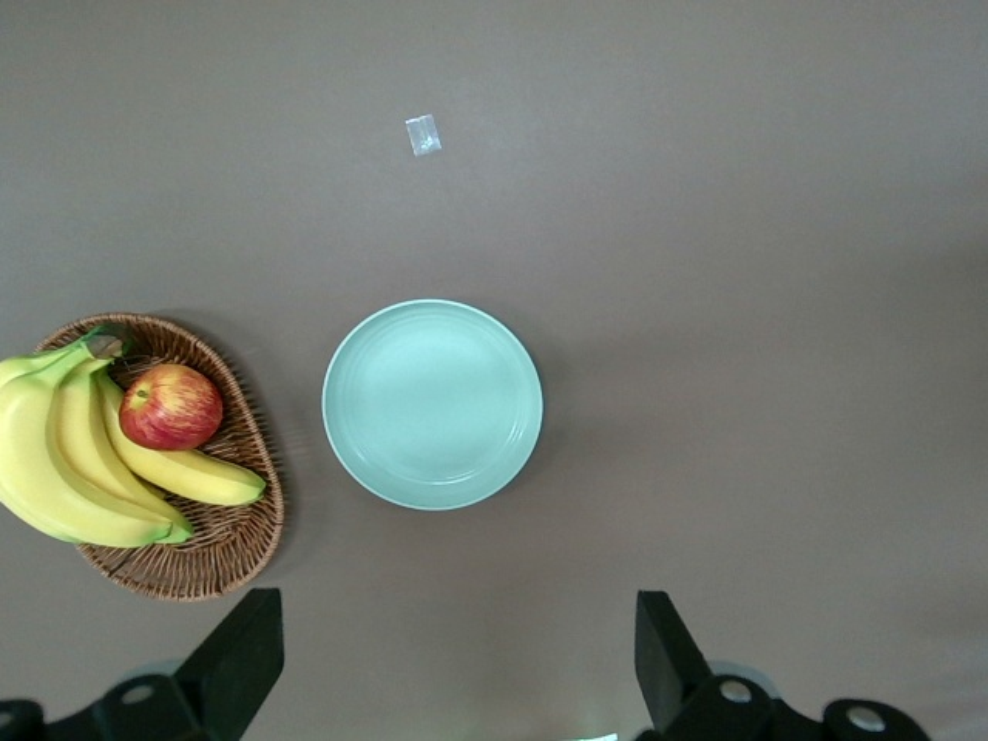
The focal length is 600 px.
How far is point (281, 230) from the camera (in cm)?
52.3
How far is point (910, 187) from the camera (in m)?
0.53
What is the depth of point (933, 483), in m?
0.59
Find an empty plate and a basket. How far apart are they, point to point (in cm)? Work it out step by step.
Empty plate: pixel (433, 403), depth ≈ 55.6 cm
Basket: pixel (210, 524), depth ≈ 57.3 cm
Gap across the image ≈ 24.6 cm
Depth gap = 57.3 − 55.6 = 1.7 cm
Straight-line distance = √(gap across the image² + depth gap²) = √(24.6² + 1.7²) = 24.7 cm
